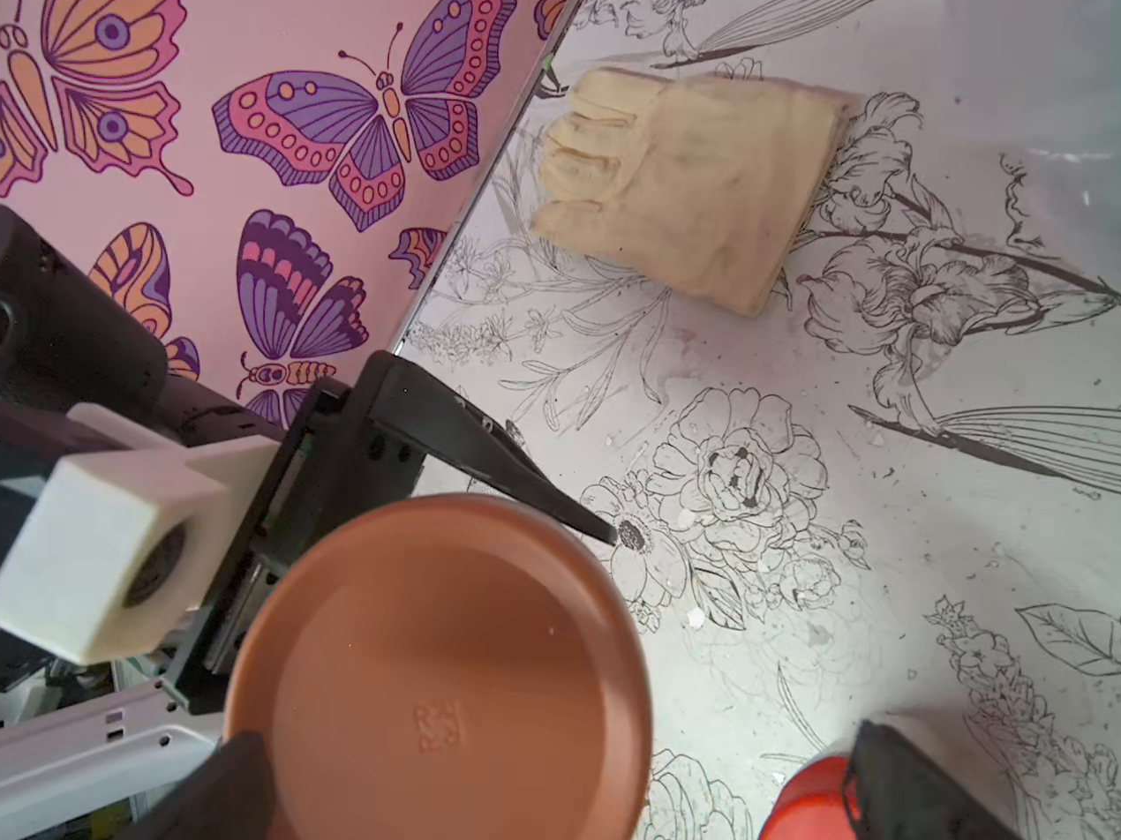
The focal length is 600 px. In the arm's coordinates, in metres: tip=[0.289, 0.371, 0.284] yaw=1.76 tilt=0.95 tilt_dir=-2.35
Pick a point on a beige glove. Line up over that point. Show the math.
Beige glove: at (682, 170)
Where the gripper would land: (580, 762)
Offset right in the picture ~ -0.095 m (measured parallel to the ground, though from here the point appears right of the landing spot)
Offset up in the picture ~ 0.301 m
Picture right, in the arm's axes = (cos(yaw), sin(yaw)) = (cos(1.76), sin(1.76)) = (-0.188, 0.982)
Picture up, in the arm's axes = (-sin(yaw), cos(yaw)) = (-0.982, -0.188)
Move = offset right * picture right + offset up * picture up = -0.095 * (-0.188, 0.982) + 0.301 * (-0.982, -0.188) = (-0.278, -0.150) m
Target = tip + move = (0.289, 0.371) + (-0.278, -0.150) = (0.011, 0.221) m
Distance to move = sqrt((-0.278)**2 + (-0.150)**2) = 0.316 m
Lined up before moving (within 0.02 m)? 0.316 >= 0.02, so no
